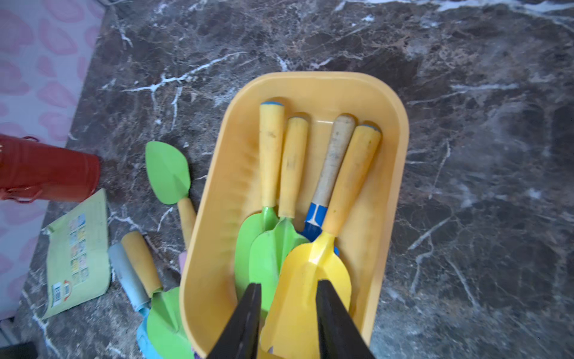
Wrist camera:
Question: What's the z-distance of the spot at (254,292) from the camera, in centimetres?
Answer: I'd say 8.7 centimetres.

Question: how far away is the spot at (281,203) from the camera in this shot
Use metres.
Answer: I'd estimate 0.204 metres.

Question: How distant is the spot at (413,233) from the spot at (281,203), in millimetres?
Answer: The distance is about 125 millimetres.

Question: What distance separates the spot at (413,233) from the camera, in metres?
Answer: Depth: 0.185 metres.

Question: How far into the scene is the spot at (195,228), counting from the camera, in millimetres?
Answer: That's 191 millimetres.

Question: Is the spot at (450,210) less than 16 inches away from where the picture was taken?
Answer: Yes.

